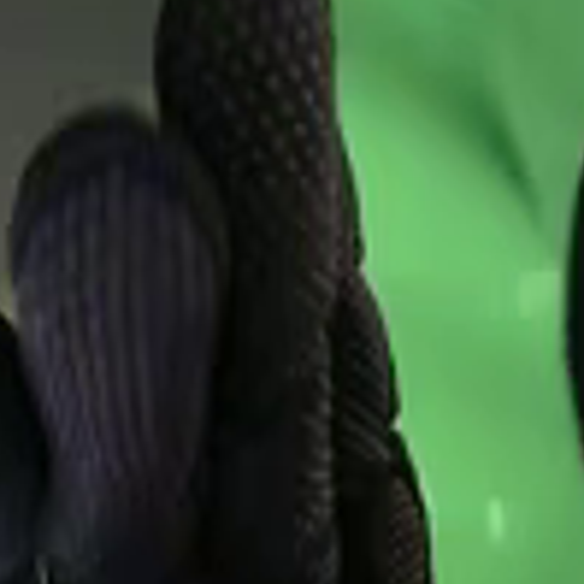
**Question:** Does the spot at pixel (433, 463) sit beyond the 3 metres mark from the camera? Yes or no?
**Answer:** no

**Question:** How far from the camera would you say the spot at pixel (386, 103) is? (in metres)
**Answer:** 1.33 metres

**Question:** Need depth of the spot at pixel (486, 321) from the camera. (in metres)
**Answer:** 1.33 metres

